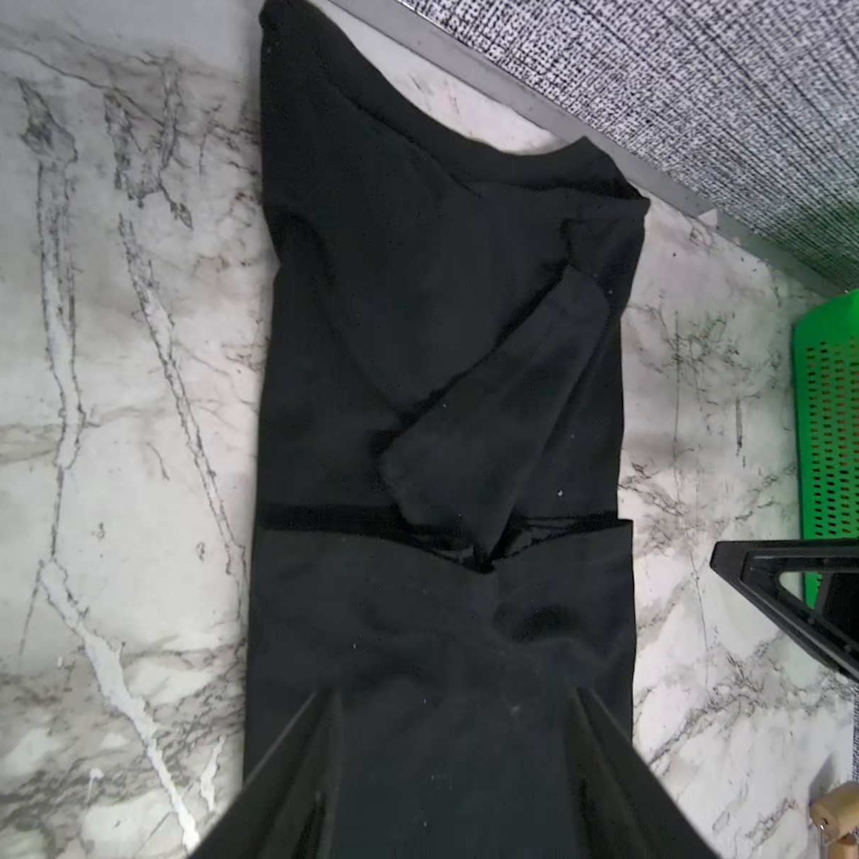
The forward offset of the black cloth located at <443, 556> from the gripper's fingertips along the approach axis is 12.7 centimetres.
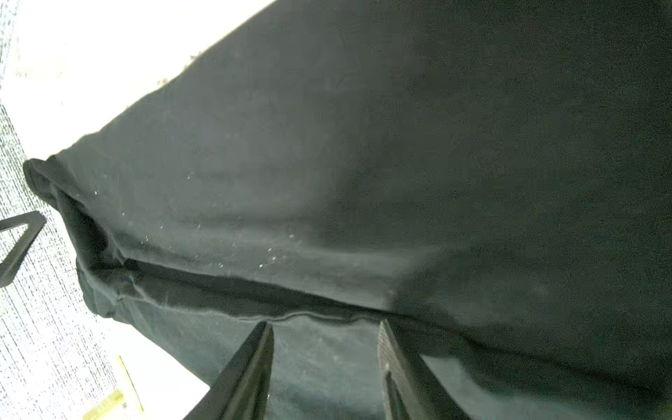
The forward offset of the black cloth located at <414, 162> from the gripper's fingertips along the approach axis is 1.9 centimetres.
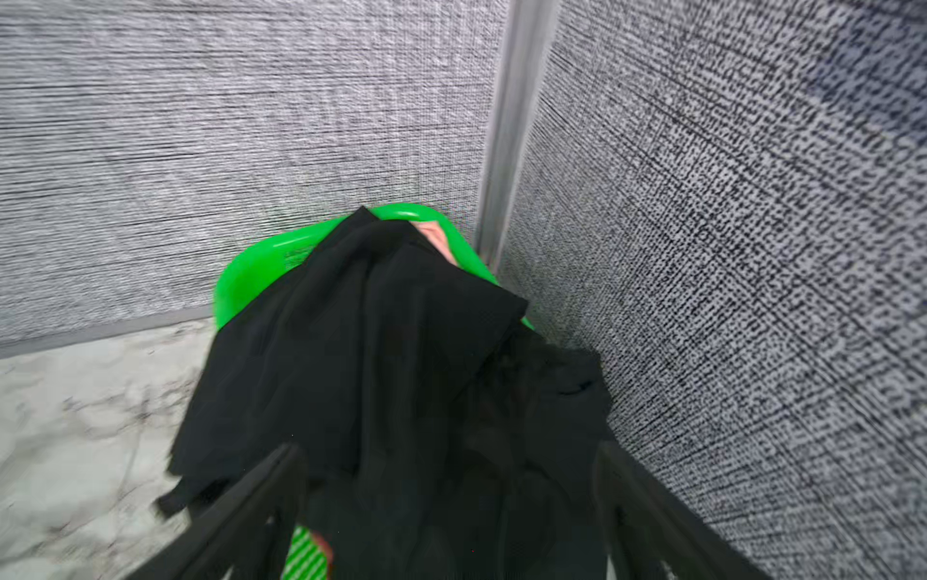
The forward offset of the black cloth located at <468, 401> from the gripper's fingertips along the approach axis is 13.1 centimetres.
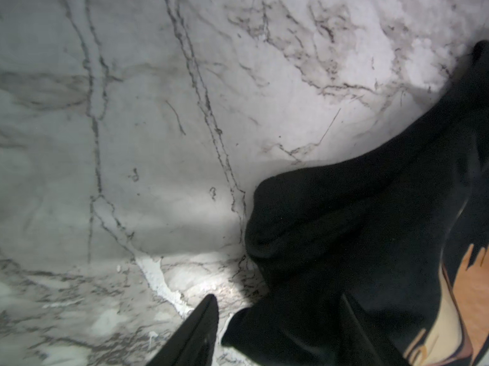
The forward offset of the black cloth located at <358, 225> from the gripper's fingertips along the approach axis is 3.7 centimetres.
